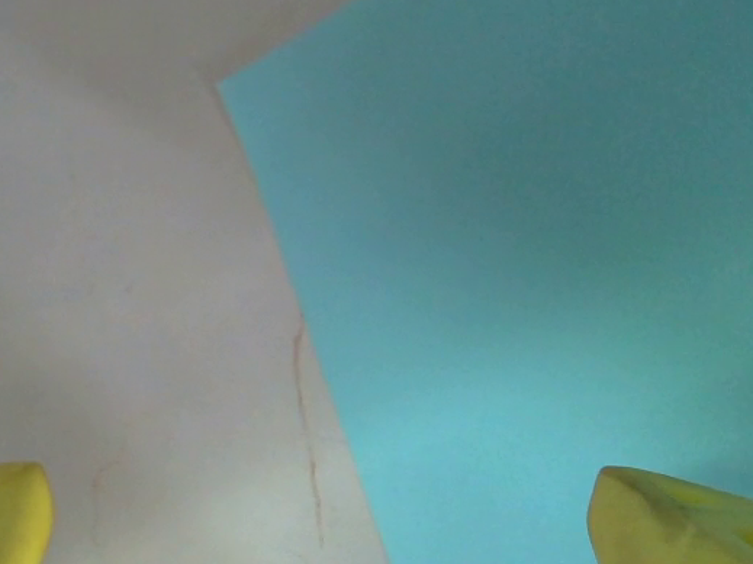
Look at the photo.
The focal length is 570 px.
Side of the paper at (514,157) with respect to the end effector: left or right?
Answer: Right
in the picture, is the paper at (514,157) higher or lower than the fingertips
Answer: Higher
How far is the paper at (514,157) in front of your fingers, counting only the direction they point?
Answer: About 1.8 inches
